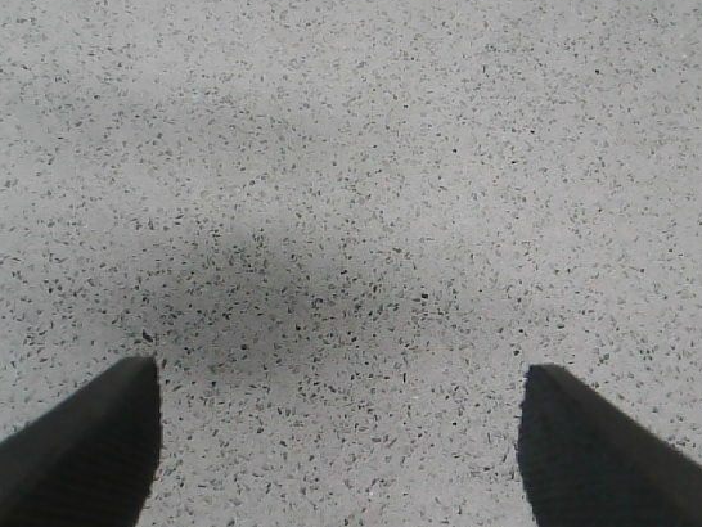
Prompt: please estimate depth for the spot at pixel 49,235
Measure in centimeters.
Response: 27.5 centimeters.

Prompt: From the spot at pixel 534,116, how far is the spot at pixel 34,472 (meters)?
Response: 0.289 meters.

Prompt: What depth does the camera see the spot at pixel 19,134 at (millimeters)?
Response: 289 millimeters.

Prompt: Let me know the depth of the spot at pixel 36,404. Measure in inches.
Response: 9.9 inches.

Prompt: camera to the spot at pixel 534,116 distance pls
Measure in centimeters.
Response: 31.5 centimeters.

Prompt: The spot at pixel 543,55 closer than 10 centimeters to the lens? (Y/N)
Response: N.

